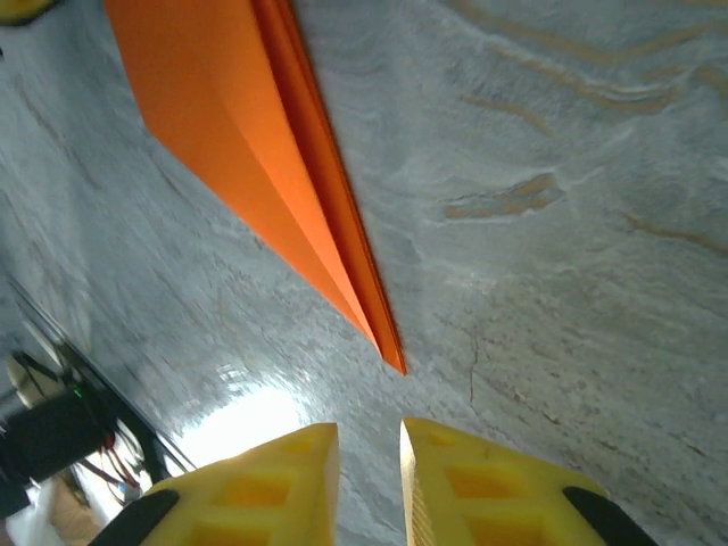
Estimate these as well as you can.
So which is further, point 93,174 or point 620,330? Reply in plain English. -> That would be point 93,174.
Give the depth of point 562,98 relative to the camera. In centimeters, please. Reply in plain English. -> That's 7.1 cm.
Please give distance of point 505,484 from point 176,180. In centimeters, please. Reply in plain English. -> Roughly 15.3 cm.
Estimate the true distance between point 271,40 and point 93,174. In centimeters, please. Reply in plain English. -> About 17.2 cm apart.
